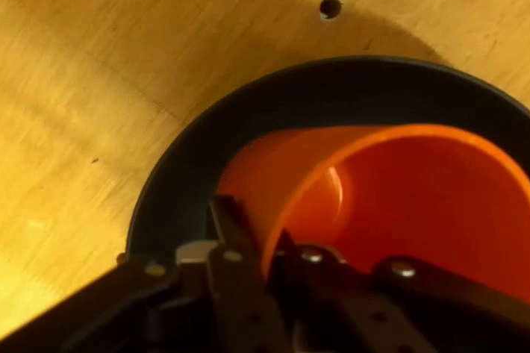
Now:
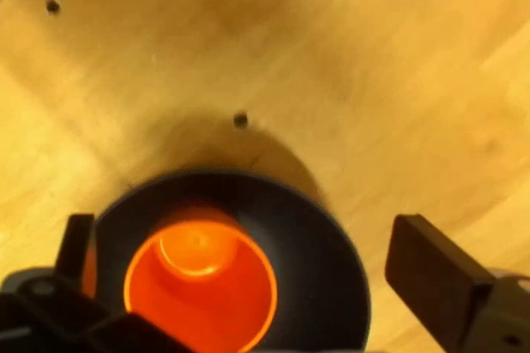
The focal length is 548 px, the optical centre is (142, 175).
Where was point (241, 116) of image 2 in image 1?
[330, 2]
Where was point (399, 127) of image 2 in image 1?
out of view
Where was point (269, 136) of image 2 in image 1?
[375, 21]
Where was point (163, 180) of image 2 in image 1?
[238, 98]
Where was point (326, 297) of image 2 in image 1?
hidden
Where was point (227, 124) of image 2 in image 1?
[312, 17]
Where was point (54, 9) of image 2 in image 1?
out of view
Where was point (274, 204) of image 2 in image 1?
[407, 106]
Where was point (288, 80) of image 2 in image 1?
out of view
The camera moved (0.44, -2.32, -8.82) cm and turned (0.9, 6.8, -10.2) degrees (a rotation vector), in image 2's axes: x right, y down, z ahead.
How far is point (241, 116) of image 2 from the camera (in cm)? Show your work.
Same point in image 1: (330, 2)
Lens distortion: small
Corrected for the turn = (330, 2) rotated by (-0.9, -6.8, 10.2) degrees = (285, 46)
Parallax in y = 46 - 116 = -70 px
Pixels from centre = 46 - 175 = -129 px
Depth = (focal length × move down - pixels from centre × move ahead) / parallax = (548 × (-2.32) - (-129) × (-8.82)) / (-70) = (-1271.36 - 1137.78) / (-70) = -2409.14 / (-70) = 34.4 cm
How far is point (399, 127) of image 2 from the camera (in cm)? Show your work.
Same point in image 1: out of view, so can't triangulate
Depth by eye ≈ 33.5 cm
